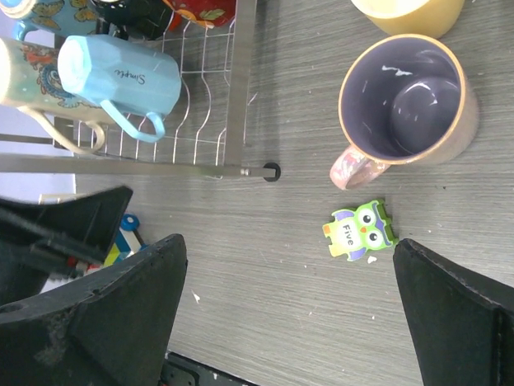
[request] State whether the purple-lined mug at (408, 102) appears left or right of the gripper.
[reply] right
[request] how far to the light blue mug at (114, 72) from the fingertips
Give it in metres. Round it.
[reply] about 0.33 metres
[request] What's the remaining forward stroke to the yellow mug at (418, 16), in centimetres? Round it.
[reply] about 18 centimetres
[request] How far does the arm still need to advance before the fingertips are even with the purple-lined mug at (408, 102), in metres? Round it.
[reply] about 0.21 metres
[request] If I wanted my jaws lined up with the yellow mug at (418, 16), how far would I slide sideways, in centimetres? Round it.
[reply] 9 centimetres right
